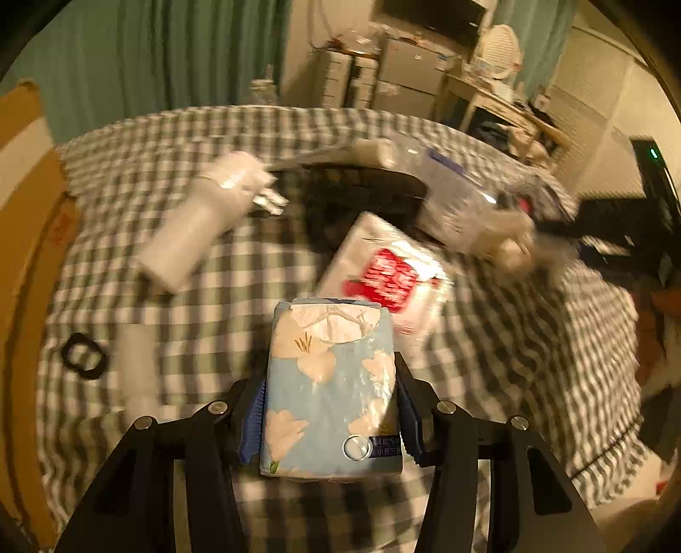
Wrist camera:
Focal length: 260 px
- lens-to-bed @ 179,141 distance (cm): 20
- sensor-to-dark basket @ 366,192 distance (cm): 14
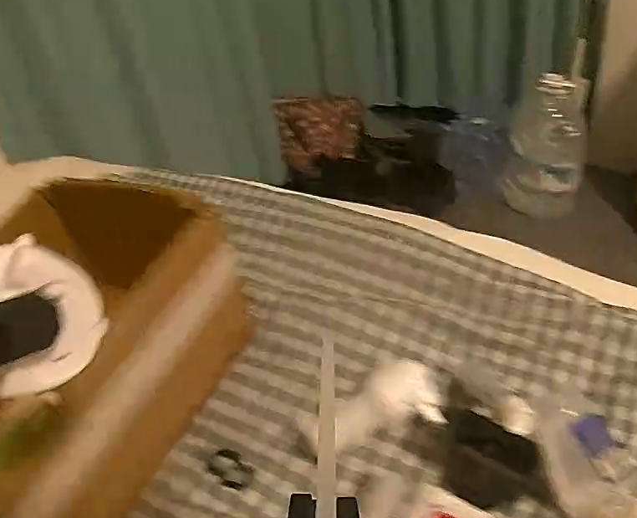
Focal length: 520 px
- lens-to-white bottle @ 389,393 distance (cm): 35
- sensor-to-black pouch @ 489,458 distance (cm): 31
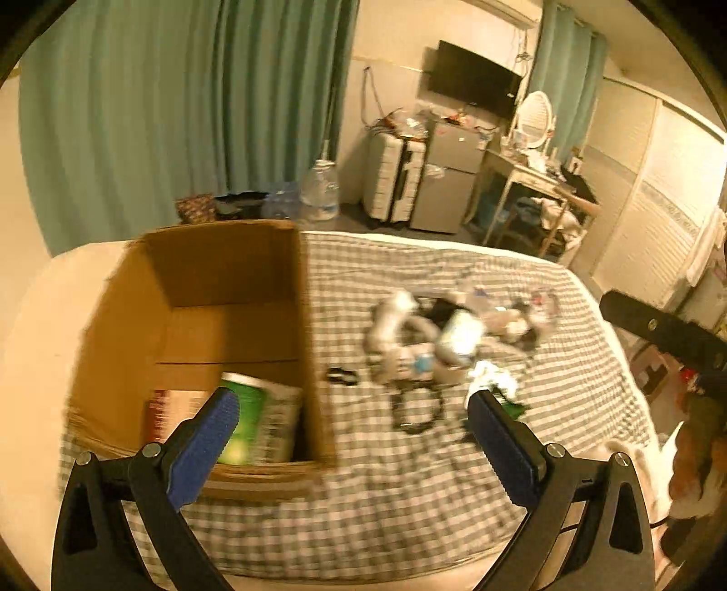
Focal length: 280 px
- lens-to-red-and-white packet @ 164,414 distance (cm): 25
- sensor-to-cluttered desk @ 536,182 distance (cm): 149
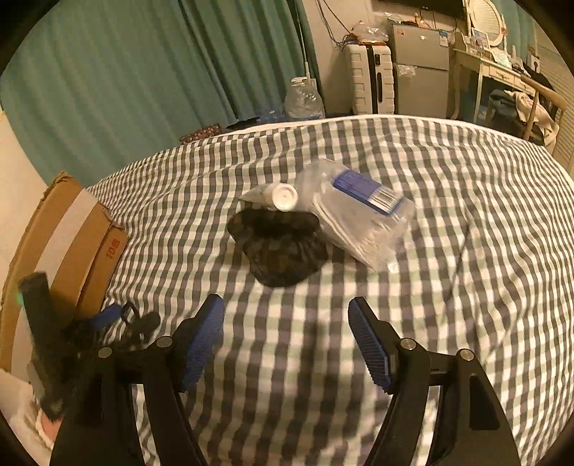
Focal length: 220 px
- lens-to-dark pouch @ 283,247 distance (cm): 16
- sensor-to-pixel 212,362 distance (cm): 15
